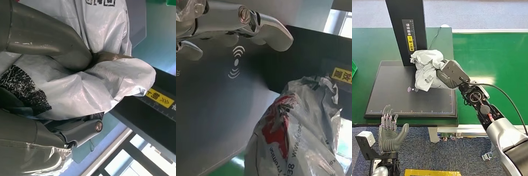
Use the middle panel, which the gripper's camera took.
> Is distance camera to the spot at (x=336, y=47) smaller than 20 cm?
No.
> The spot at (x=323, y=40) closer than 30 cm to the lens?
No.
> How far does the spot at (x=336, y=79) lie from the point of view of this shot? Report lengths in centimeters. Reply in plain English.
The depth is 44 cm.
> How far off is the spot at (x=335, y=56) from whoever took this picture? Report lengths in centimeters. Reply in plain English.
Maybe 44 cm.
